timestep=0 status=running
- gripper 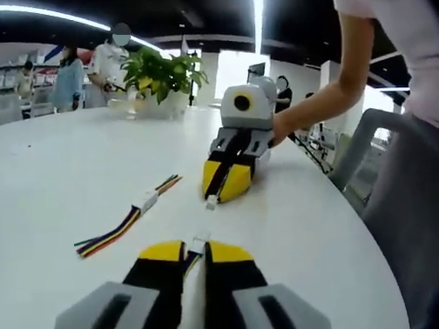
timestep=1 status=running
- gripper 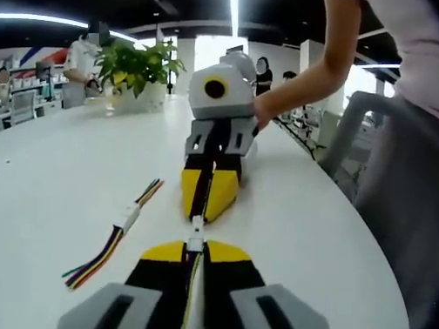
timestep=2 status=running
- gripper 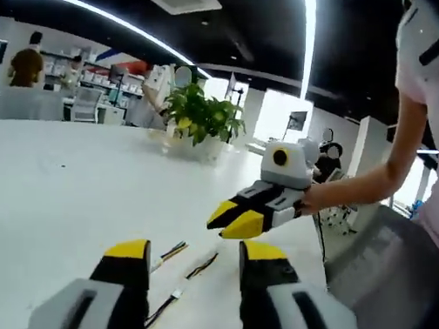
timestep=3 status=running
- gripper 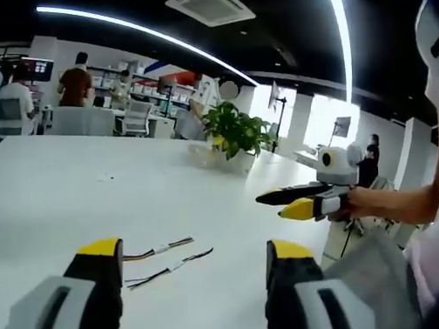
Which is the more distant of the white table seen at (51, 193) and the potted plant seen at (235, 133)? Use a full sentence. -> Measured from the camera, the farther of the white table seen at (51, 193) and the potted plant seen at (235, 133) is the potted plant.
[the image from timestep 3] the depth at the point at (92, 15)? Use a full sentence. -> Looking through the camera, the point at (92, 15) is about 225.1 cm away.
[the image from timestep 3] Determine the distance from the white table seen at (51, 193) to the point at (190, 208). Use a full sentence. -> The straight-line distance between the white table seen at (51, 193) and the point at (190, 208) is 38.1 cm.
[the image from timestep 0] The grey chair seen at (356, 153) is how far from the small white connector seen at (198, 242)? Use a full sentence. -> Measured point to point, the small white connector seen at (198, 242) and the grey chair seen at (356, 153) are 32.0 cm apart.
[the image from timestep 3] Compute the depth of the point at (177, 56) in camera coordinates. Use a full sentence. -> The point at (177, 56) has a depth from the camera of 533.7 cm.
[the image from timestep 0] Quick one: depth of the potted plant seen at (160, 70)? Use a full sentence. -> The potted plant seen at (160, 70) sits 62.9 cm from the camera.
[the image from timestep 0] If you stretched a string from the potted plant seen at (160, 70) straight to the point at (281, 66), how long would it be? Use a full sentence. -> The segment joining the potted plant seen at (160, 70) and the point at (281, 66) has a length of 538.3 cm.
